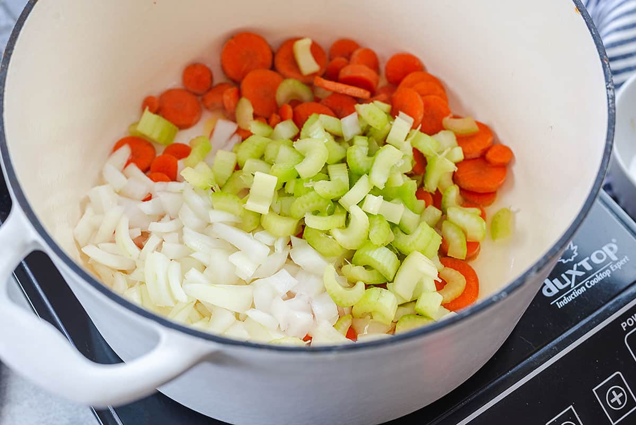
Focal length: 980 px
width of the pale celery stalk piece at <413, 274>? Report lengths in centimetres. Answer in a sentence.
The estimated width of the pale celery stalk piece at <413, 274> is 1.5 centimeters.

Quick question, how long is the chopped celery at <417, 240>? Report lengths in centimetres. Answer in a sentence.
At full length, the chopped celery at <417, 240> measures close to 2.1 centimeters.

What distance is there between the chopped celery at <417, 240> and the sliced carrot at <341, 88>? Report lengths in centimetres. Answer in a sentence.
The straight-line distance between the chopped celery at <417, 240> and the sliced carrot at <341, 88> is 9.8 centimeters.

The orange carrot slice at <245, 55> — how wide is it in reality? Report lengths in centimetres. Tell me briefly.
The orange carrot slice at <245, 55> is roughly 2.6 centimeters across.

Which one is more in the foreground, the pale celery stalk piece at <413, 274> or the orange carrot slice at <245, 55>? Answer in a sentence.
Weighing the pale celery stalk piece at <413, 274> against the orange carrot slice at <245, 55> for camera distance, the nearer is the pale celery stalk piece.

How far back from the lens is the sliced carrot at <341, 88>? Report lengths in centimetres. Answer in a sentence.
From where the picture was taken, the sliced carrot at <341, 88> is about 48.1 centimeters away.

